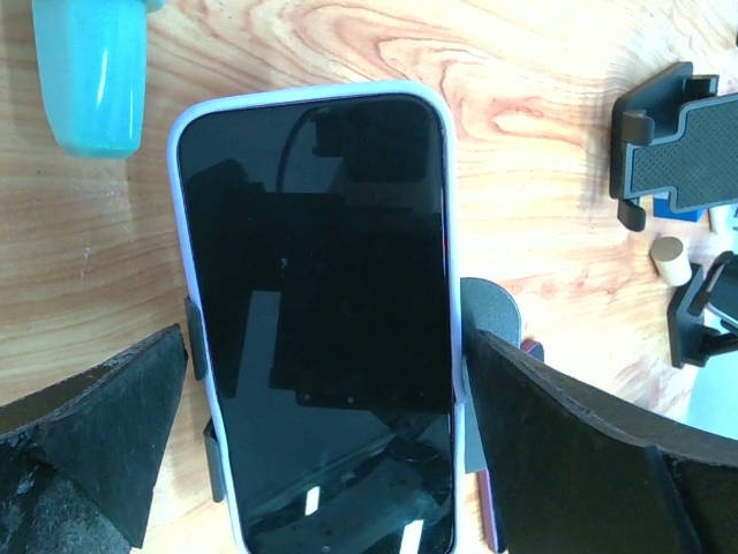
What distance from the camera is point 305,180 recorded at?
0.425ft

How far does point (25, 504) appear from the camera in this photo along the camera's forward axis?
66mm

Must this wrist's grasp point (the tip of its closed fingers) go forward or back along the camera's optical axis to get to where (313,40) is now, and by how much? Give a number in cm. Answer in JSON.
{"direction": "forward", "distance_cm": 2.1}

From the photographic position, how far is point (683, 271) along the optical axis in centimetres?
45.1

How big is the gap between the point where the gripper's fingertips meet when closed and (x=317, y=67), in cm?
9.5

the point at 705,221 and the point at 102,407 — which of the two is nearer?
the point at 102,407

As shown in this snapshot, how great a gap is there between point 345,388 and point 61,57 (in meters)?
0.108

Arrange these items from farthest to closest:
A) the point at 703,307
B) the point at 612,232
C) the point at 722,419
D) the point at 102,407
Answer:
1. the point at 722,419
2. the point at 703,307
3. the point at 612,232
4. the point at 102,407

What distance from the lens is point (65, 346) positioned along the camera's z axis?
13.5 centimetres

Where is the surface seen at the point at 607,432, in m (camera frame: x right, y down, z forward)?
(0.037, 0.025, 0.081)

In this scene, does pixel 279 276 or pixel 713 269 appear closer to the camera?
pixel 279 276

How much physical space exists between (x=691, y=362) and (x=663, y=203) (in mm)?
254

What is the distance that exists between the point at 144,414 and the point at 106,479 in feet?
0.070

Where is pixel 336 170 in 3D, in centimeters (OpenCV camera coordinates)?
(-0.9, -2.8, 12.9)

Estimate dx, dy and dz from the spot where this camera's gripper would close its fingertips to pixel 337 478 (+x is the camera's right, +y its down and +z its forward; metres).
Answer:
(0.003, 0.043, 0.003)

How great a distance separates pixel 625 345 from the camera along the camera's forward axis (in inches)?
18.23

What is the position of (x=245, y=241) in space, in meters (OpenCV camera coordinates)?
(-0.034, -0.009, 0.133)

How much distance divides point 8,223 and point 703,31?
0.498 meters

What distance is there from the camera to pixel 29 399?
3.37 inches

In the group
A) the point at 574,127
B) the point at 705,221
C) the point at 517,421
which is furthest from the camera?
the point at 705,221

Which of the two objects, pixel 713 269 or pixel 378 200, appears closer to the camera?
pixel 378 200

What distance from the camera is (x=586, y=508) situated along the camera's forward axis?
0.086 m

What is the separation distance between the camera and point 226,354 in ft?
0.461

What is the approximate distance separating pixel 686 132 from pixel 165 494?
0.331m

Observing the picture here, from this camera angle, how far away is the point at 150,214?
0.144 meters

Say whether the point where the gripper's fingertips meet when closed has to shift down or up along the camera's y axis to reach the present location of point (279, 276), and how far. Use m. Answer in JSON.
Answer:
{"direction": "up", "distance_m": 0.019}

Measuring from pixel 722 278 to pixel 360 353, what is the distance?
501mm
